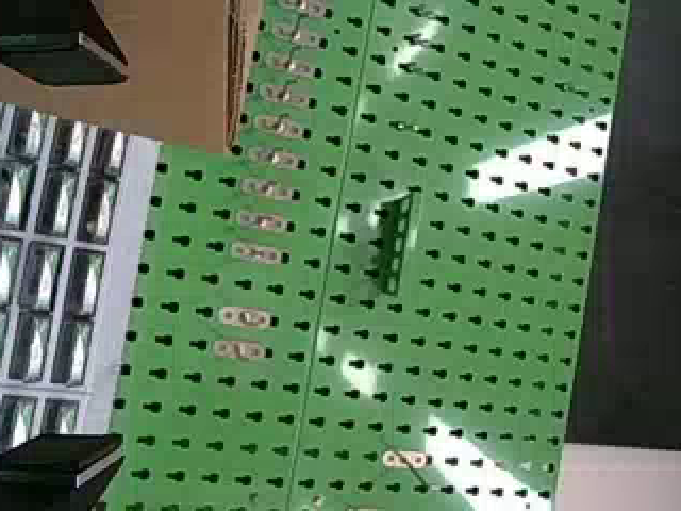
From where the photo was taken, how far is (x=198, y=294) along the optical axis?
691 millimetres

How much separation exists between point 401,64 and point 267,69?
0.221m

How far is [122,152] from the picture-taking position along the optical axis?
0.533m

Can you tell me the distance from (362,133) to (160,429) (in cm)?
54.8

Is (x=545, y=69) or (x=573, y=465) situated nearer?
(x=545, y=69)

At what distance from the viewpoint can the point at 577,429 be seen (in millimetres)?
908

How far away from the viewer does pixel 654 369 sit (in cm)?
94.1

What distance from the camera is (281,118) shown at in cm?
71.7

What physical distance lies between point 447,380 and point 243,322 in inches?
13.91

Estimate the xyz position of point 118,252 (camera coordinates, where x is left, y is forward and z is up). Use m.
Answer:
(0.272, 0.568, 0.004)

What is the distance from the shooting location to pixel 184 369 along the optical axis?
0.685m

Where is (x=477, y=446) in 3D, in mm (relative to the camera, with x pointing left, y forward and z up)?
(-238, 784, -331)

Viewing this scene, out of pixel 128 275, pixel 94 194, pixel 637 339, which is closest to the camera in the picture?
pixel 94 194

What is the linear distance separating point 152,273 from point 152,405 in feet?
0.643

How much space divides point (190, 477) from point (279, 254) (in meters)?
0.360

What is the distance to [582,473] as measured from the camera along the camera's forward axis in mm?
947

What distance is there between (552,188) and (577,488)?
0.640 m

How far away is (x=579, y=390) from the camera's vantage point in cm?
90.7

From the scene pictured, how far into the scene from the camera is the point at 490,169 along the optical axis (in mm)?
790

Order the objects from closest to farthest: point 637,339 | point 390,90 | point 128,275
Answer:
point 128,275, point 390,90, point 637,339

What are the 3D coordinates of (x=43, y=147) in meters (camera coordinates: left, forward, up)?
(0.335, 0.525, 0.122)

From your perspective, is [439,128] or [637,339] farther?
[637,339]

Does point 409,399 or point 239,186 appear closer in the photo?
point 239,186
